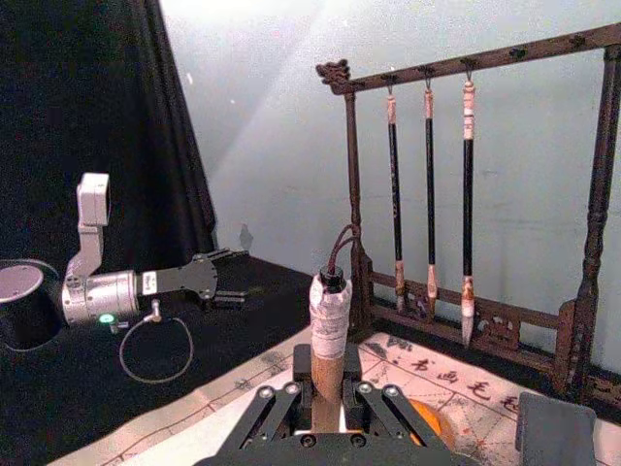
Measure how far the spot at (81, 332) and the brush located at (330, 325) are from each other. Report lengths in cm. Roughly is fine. ~71 cm
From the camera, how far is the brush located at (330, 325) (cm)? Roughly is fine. ~13 cm
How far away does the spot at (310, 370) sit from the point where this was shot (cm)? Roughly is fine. ~14 cm
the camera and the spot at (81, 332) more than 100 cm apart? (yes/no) no
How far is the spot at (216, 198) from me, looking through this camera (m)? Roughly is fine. ~1.04 m
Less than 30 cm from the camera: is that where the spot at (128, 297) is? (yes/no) no
